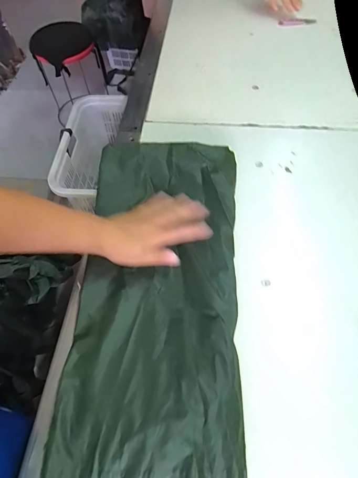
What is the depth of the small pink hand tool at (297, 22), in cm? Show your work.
Opposite edges: (277, 23), (316, 20)
True size parallel to the image plane ≈ 11.0 cm
Size in pixels = sqrt((316 - 277)^2 + (23 - 20)^2) = 39 px
Focal length ≈ 300 px
Depth = focal length * true size / size in pixels = 300 * 11.0 / 39 = 84.6 cm
